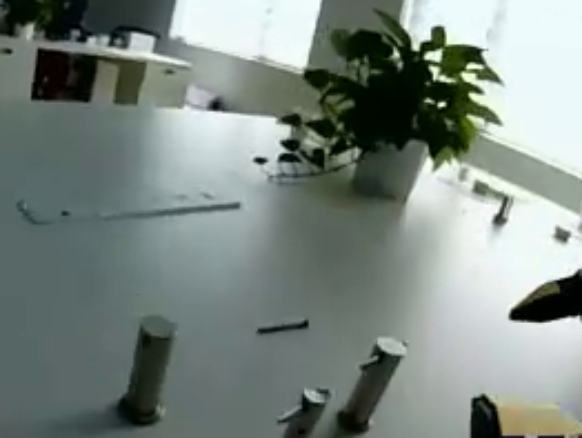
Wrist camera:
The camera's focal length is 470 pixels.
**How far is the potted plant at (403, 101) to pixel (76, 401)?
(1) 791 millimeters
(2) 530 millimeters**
(1) 791 millimeters

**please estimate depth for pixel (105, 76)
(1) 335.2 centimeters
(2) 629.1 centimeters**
(1) 335.2 centimeters

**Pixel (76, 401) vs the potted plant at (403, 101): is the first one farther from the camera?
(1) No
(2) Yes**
(1) No

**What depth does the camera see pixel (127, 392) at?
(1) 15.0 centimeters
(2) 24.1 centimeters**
(2) 24.1 centimeters

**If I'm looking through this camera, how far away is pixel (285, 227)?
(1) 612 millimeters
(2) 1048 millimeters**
(1) 612 millimeters

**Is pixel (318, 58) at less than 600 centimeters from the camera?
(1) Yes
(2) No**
(1) Yes

